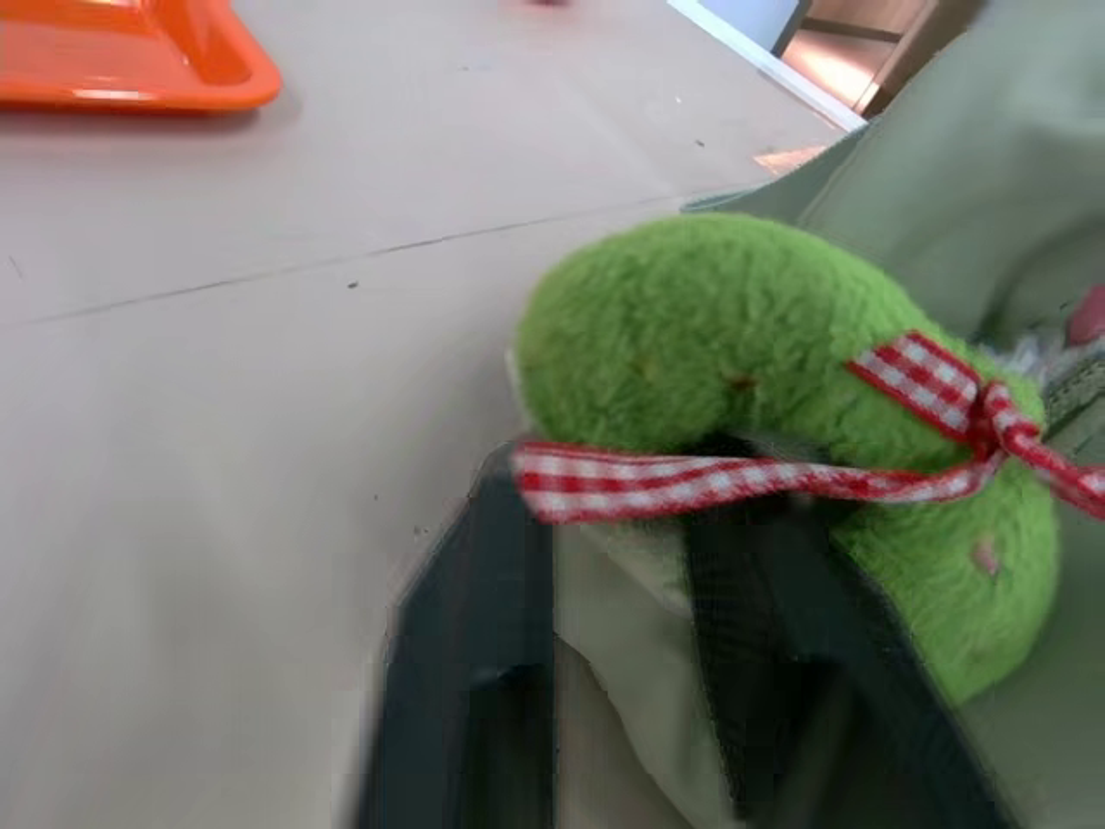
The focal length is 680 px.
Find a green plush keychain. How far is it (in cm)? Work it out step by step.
Position in the image: (684, 329)
Edge pixels: (529, 310), (1058, 547)
Span in pixels = √((1058 - 529)² + (547 - 310)²) = 580 px
Real span ≈ 7.4 cm
Distance from the camera = focal length × real span / span in pixels = 680 × 7.4 / 580 = 8.7 cm
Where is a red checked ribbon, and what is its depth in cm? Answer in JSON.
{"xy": [574, 484], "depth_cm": 7.0}
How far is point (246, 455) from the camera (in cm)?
17.5
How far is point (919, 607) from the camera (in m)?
0.082
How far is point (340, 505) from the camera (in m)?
0.176
